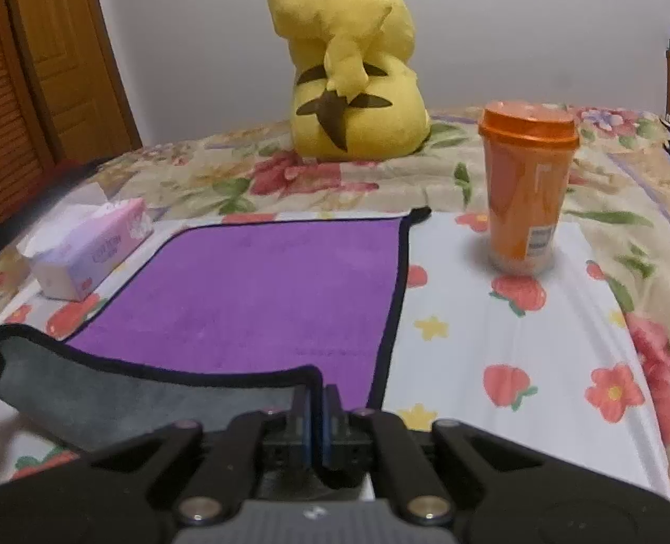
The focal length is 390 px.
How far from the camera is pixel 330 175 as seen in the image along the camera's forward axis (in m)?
0.59

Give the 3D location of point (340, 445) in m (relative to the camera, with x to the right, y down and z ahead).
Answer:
(0.002, 0.042, 0.088)

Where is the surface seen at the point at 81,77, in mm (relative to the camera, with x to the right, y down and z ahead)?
(-1151, -934, 1356)

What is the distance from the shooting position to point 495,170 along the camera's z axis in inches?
10.86

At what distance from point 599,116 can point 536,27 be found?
79.7 centimetres

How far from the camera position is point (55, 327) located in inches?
13.38

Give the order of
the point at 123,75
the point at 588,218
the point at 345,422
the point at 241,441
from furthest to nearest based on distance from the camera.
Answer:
the point at 123,75 → the point at 588,218 → the point at 345,422 → the point at 241,441

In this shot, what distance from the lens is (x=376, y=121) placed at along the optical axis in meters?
0.57

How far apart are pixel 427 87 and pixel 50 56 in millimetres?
1630

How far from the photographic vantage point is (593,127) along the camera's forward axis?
654 millimetres

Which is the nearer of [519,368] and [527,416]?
[527,416]

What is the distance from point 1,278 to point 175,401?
1.935ft

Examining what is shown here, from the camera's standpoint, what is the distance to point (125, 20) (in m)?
1.42

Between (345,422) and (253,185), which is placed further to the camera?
(253,185)

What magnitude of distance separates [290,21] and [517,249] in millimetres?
480

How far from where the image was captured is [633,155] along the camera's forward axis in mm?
549

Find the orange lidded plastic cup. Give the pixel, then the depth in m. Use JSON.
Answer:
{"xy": [525, 189], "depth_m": 0.260}

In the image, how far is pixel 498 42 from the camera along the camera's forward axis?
1.24m
